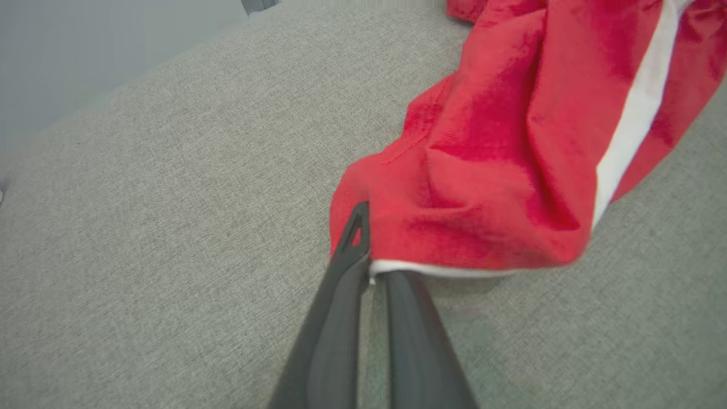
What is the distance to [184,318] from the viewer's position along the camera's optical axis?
0.444 feet

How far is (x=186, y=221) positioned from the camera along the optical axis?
0.160m

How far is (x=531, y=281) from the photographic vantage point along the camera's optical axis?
0.423ft

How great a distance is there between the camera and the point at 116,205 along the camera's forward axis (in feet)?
0.562

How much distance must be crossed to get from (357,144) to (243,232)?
83mm

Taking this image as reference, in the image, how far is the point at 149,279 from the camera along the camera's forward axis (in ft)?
0.480

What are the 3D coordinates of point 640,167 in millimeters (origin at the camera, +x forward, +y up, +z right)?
(139, 15, 144)

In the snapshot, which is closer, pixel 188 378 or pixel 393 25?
pixel 188 378

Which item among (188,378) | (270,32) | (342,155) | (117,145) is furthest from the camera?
(270,32)

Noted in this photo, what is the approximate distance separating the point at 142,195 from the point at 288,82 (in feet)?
0.405

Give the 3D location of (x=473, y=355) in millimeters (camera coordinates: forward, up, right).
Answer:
(119, -69, 48)

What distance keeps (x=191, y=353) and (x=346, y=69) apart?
195 millimetres

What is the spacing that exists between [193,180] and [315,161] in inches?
3.08

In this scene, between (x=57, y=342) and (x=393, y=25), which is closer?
(x=57, y=342)

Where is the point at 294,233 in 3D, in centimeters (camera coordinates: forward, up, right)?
(14.9, -2.0, -3.7)

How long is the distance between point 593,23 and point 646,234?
4.50 inches

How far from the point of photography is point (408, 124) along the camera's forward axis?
0.539 ft

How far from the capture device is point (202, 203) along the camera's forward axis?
0.164 metres

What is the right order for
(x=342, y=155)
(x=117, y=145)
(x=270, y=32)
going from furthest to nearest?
(x=270, y=32) > (x=117, y=145) > (x=342, y=155)

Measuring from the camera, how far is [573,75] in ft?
0.443

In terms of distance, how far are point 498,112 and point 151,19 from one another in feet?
1.845

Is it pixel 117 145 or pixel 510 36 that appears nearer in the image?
pixel 510 36

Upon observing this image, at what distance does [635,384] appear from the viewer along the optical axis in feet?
0.364
